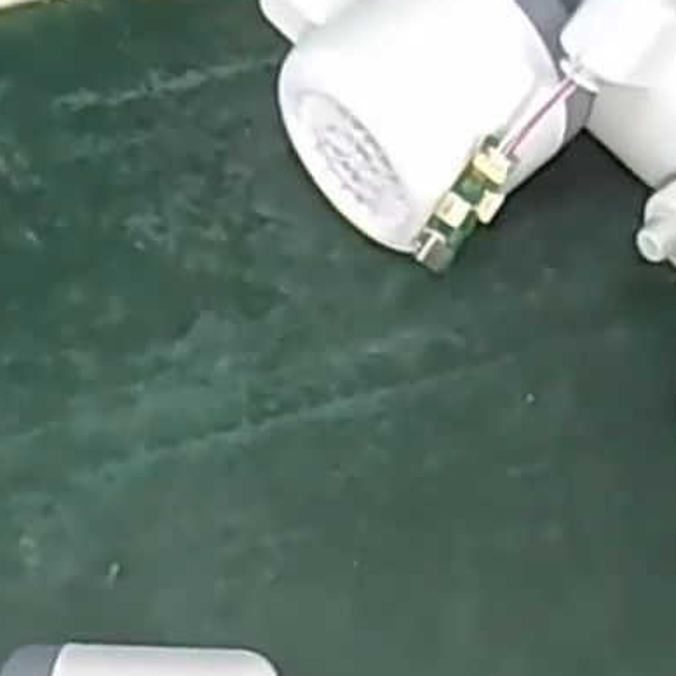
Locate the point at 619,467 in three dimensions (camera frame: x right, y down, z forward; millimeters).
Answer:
(69, 32, 318)

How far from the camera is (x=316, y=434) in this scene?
31.8 centimetres

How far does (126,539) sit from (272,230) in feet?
0.299

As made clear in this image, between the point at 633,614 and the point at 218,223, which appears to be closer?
the point at 633,614

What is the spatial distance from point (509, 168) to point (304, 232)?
0.063m

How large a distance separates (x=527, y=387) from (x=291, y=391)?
0.193 ft

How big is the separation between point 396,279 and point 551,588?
8.9 centimetres

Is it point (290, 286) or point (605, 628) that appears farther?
point (290, 286)

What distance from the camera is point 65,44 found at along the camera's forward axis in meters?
0.362

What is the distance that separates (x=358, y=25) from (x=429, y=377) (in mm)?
86

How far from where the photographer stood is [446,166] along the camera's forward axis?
0.984ft

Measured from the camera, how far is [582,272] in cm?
34.1

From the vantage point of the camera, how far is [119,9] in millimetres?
367

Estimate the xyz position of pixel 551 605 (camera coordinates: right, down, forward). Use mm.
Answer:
(50, 63, 302)

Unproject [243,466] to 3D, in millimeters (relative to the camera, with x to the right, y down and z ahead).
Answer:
(-23, 31, 314)

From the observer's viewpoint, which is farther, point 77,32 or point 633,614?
point 77,32

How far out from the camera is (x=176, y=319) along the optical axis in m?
0.330

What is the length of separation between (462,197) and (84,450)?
0.109 metres

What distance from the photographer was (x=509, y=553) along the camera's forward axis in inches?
12.08

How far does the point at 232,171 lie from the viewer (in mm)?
349

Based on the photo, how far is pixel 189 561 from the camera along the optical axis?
0.303m
